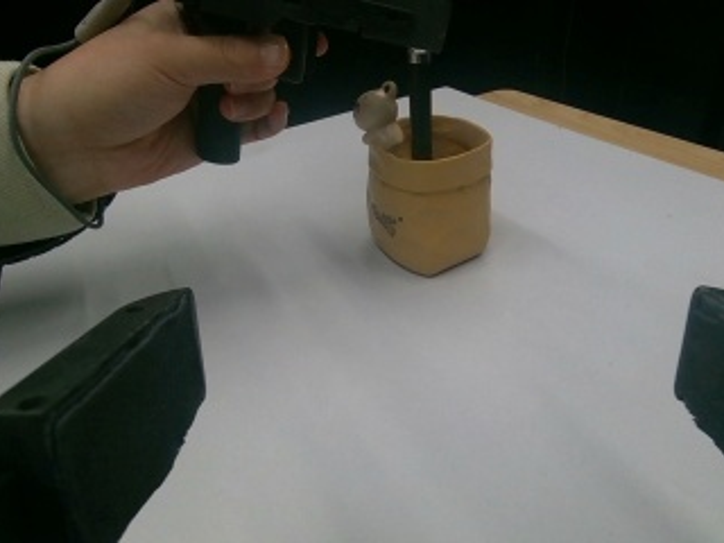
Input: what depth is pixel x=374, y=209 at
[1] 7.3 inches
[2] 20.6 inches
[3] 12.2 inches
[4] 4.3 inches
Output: [3]
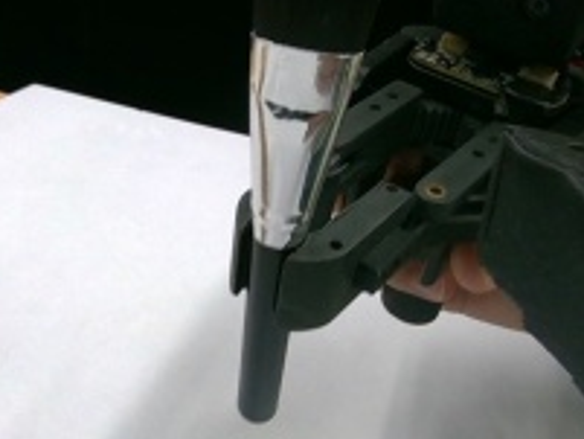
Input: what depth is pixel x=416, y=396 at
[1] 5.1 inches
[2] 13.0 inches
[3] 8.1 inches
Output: [2]
